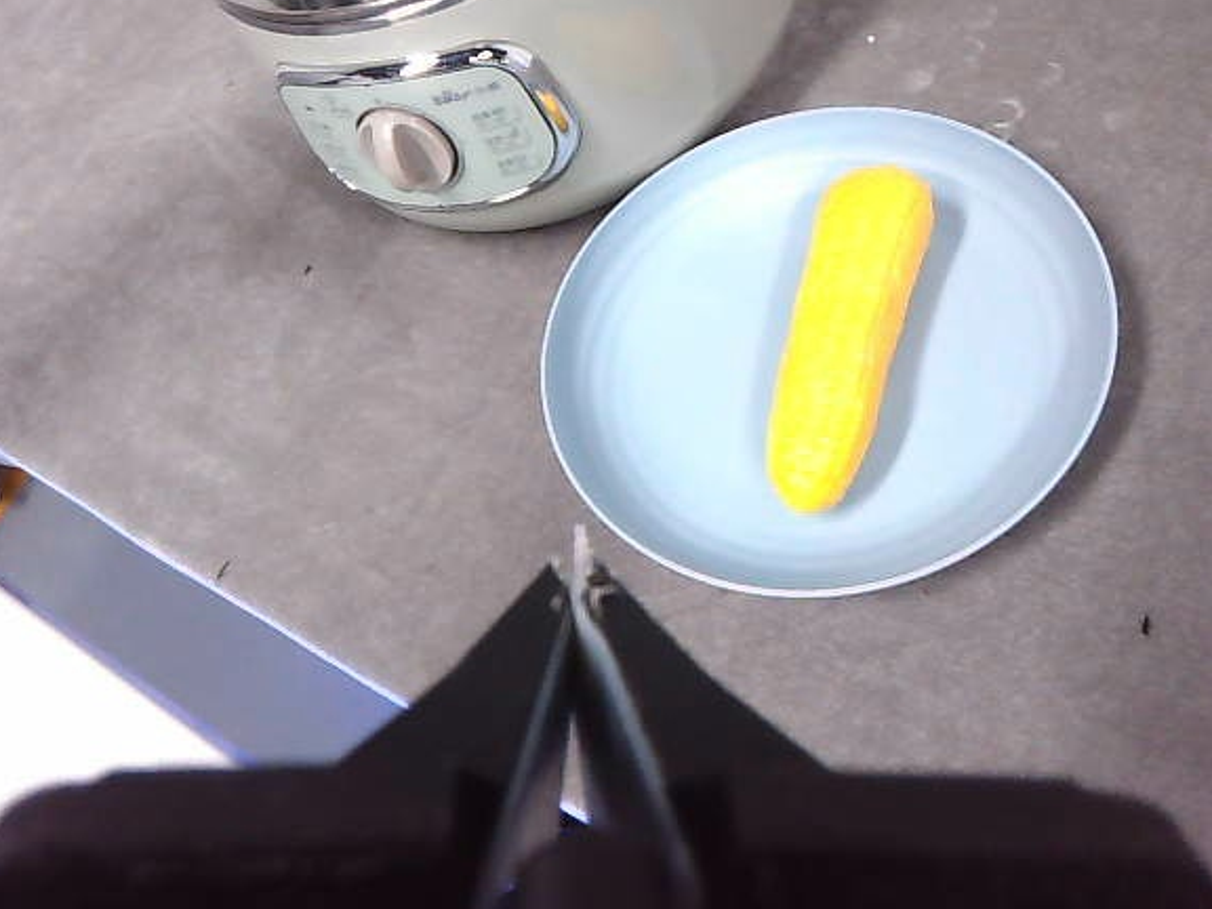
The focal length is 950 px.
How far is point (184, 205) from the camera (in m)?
0.548
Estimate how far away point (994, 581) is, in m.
0.302
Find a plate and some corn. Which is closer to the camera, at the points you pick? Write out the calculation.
Plate: pixel (665, 362), depth ~ 37.8 cm
Corn: pixel (846, 333), depth ~ 31.6 cm
Comparison: 31.6 < 37.8
Answer: corn
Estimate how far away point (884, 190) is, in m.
0.336
